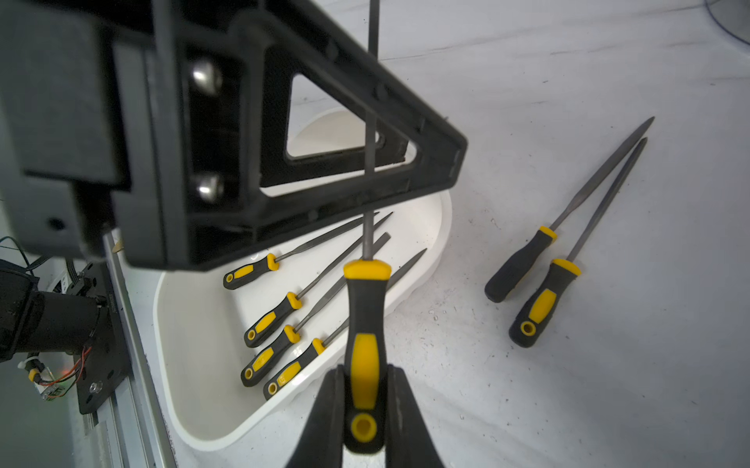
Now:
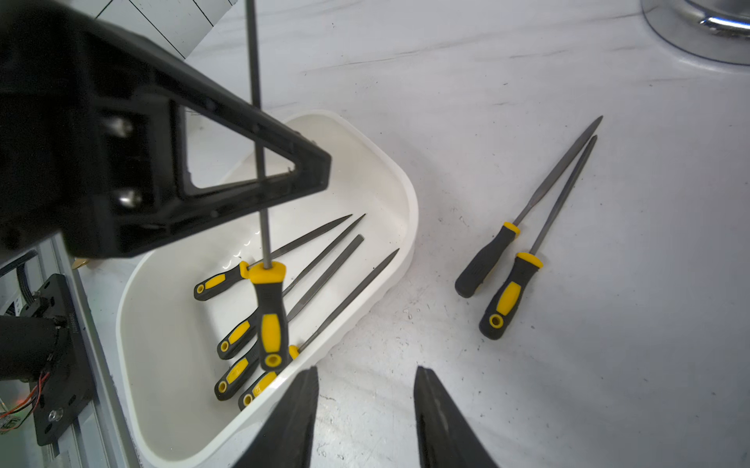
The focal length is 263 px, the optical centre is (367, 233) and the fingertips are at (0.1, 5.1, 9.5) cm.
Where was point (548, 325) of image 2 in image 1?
[584, 336]
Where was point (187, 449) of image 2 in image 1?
[216, 431]
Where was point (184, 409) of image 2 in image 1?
[213, 392]
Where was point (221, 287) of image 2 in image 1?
[249, 277]
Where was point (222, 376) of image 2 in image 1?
[249, 364]
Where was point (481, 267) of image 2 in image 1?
[514, 272]
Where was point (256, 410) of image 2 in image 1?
[282, 400]
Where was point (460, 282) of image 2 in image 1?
[490, 286]
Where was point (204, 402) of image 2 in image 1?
[230, 387]
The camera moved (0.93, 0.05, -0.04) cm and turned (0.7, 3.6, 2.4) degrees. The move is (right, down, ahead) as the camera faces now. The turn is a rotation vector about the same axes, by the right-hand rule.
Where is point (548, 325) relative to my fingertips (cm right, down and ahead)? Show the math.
In image 1: (584, 336)
Lens distortion: small
With the camera's turn undone = (584, 336) rotated by (-0.7, -3.6, -2.4) degrees = (562, 326)
Disparity in x = 562 - 548 = 14 px
Pixels from centre = 562 - 367 = 195 px
Depth = (focal length * move right - pixels from centre * move ahead) / disparity = (263 * 0.93 - 195 * (-0.04)) / 14 = (244.59 - (-7.8)) / 14 = 252.39 / 14 = 18.0 cm
Right of the camera ≈ 12.4 cm
Down from the camera ≈ 5.9 cm
From the fingertips = (right, down, depth) - fingertips = (12.4, 5.9, 18.0) - (0.1, 5.1, 9.5) = (12.3, 0.8, 8.5) cm
Is that point where the fingertips would close? no
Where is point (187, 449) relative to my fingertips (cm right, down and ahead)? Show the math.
In image 1: (216, 431)
Lens distortion: small
With the camera's turn undone = (216, 431) rotated by (-0.7, -3.6, -2.4) degrees = (201, 451)
Disparity in x = 201 - 187 = 14 px
Pixels from centre = 201 - 367 = -166 px
Depth = (focal length * move right - pixels from centre * move ahead) / disparity = (263 * 0.93 - (-166) * (-0.04)) / 14 = (244.59 - 6.64) / 14 = 237.95 / 14 = 17.0 cm
Right of the camera ≈ -11.7 cm
Down from the camera ≈ 13.1 cm
From the fingertips = (right, down, depth) - fingertips = (-11.7, 13.1, 17.0) - (0.1, 5.1, 9.5) = (-11.8, 8.0, 7.5) cm
Is that point where the fingertips would close? no
